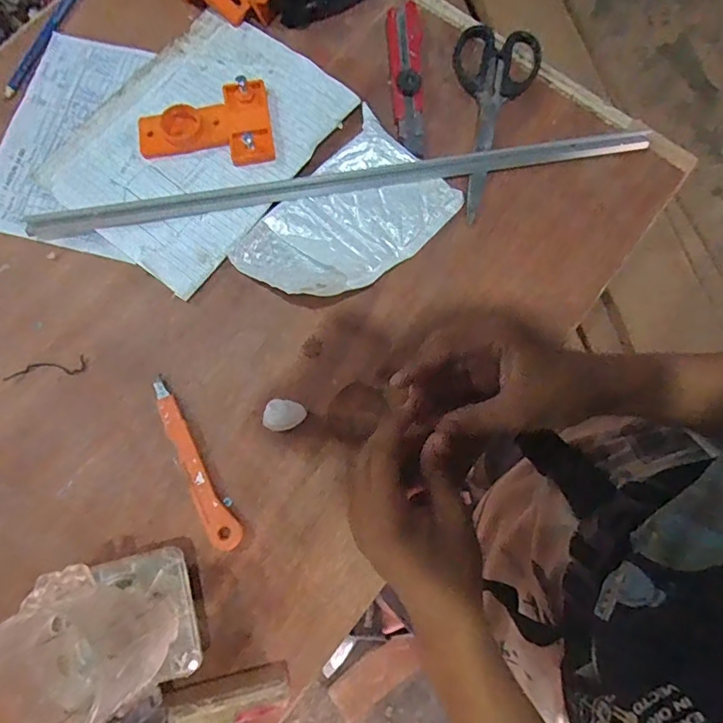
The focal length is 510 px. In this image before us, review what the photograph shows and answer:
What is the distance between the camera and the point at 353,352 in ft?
1.388

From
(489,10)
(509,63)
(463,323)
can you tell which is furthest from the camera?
(489,10)

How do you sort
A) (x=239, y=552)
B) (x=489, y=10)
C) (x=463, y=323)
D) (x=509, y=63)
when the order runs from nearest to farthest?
(x=239, y=552) → (x=463, y=323) → (x=509, y=63) → (x=489, y=10)

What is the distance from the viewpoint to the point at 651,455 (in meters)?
0.414

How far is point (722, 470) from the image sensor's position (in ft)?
1.027

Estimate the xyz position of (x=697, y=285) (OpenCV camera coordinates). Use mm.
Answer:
(879, -197, 1338)

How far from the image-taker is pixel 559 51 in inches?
60.28

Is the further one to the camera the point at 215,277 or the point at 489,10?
the point at 489,10

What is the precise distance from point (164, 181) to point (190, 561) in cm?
31.8

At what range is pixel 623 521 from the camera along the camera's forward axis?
0.357 meters

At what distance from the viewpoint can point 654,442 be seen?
0.424 m

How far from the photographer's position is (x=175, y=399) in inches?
16.15

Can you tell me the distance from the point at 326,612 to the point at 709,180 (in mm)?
1655

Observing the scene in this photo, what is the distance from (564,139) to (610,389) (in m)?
0.234

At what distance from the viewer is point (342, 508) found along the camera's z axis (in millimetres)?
393

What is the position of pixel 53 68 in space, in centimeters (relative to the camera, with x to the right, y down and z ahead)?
(-29.3, -27.8, 48.6)

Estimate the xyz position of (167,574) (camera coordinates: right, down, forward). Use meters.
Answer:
(-0.132, 0.145, 0.348)

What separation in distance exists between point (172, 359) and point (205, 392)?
0.040 metres

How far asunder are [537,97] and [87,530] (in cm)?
53.6

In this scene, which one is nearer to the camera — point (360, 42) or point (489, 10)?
point (360, 42)

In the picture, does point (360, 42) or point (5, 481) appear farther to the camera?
point (360, 42)

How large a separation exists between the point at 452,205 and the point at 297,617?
0.355m

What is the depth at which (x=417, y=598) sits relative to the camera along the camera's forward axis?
0.335m
